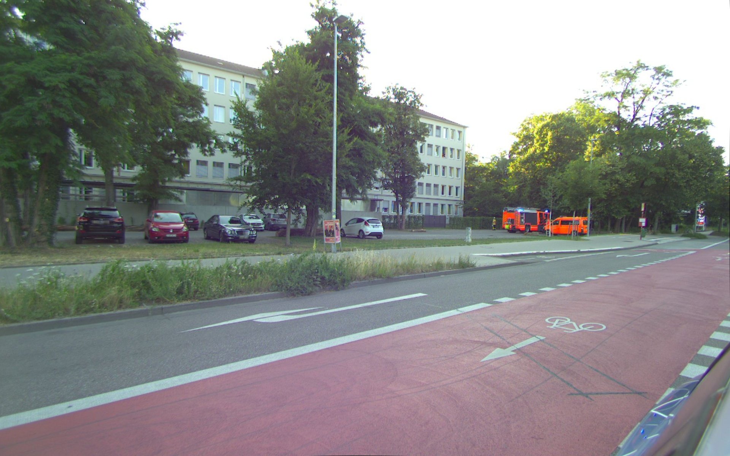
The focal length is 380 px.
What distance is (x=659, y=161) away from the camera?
164 feet

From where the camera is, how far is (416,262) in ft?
37.5

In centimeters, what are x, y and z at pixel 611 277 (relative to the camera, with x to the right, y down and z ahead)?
(701, 145, 1051)

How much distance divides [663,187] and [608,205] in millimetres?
7835

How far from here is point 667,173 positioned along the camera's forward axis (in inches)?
1764

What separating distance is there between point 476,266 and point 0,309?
11.4m

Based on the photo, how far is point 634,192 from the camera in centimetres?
4747

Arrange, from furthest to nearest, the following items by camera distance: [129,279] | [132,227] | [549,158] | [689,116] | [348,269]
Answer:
[549,158]
[689,116]
[132,227]
[348,269]
[129,279]

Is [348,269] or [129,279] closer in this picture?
[129,279]

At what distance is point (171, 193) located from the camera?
30.2 meters

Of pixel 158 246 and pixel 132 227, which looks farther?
pixel 132 227

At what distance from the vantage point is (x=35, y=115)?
10.4 meters

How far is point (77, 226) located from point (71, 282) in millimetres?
12306

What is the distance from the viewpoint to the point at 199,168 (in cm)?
4342

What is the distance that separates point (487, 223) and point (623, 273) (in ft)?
155

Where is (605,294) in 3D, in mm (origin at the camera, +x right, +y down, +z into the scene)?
(5171, 1444, 7973)

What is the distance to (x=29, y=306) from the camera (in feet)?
18.7

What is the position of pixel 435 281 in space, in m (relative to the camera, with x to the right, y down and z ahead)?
(1.99, 1.45, 9.92)

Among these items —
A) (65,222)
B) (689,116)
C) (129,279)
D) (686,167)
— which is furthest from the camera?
(689,116)

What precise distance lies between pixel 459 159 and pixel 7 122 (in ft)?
209

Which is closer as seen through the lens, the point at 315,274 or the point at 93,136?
the point at 315,274

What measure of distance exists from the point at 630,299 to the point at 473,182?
230ft

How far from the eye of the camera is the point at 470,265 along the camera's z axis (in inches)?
490
